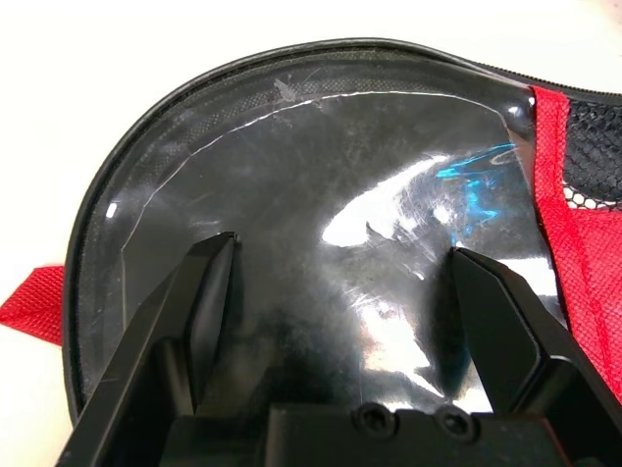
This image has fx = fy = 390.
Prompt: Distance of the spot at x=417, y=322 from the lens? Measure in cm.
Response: The camera is 13.1 cm from the spot at x=417, y=322.

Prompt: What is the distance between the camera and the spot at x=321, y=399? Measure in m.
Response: Around 0.125 m.

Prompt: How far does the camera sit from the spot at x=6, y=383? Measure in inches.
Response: Looks like 5.2 in.

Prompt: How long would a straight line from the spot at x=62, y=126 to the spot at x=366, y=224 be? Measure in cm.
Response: approx 12.6 cm

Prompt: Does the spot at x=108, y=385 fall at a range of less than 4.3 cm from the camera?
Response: No

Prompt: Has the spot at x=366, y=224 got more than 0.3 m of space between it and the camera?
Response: No

